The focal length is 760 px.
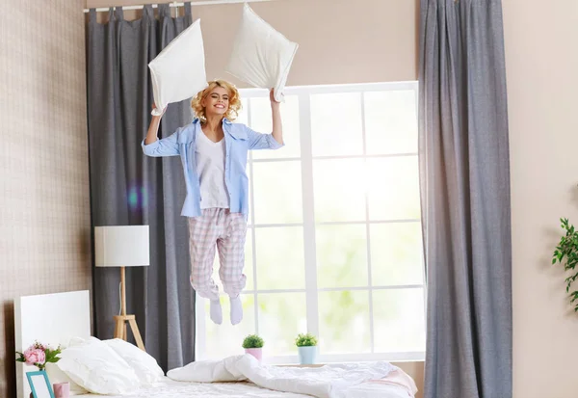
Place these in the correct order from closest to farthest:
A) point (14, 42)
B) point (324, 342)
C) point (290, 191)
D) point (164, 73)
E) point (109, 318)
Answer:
point (164, 73) → point (14, 42) → point (109, 318) → point (324, 342) → point (290, 191)

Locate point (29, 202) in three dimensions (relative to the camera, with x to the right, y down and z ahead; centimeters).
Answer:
(-164, 2, 483)

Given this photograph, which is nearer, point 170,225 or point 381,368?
point 381,368

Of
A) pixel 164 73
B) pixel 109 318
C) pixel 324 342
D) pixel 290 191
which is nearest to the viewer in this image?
pixel 164 73

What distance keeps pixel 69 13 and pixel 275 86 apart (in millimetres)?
2234

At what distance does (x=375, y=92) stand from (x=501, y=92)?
95 centimetres

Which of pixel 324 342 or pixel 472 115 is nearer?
pixel 472 115

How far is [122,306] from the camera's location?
17.4 ft

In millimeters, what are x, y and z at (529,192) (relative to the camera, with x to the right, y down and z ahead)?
(1752, -49, 5570)

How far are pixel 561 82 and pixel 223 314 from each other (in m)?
3.17

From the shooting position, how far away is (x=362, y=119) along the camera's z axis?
5.80m

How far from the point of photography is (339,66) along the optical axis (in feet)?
18.6

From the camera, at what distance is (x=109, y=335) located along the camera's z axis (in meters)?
5.64

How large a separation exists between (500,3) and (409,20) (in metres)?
0.65

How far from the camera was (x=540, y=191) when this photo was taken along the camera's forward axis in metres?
5.57

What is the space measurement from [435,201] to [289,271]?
506cm

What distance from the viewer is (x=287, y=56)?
4.07 meters

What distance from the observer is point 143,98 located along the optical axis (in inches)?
223

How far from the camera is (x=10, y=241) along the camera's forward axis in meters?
4.55

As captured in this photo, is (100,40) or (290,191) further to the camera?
(290,191)

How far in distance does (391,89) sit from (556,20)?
1.29m

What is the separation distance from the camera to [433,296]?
5.42 meters

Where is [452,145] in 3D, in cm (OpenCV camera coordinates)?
(117, -39, 548)
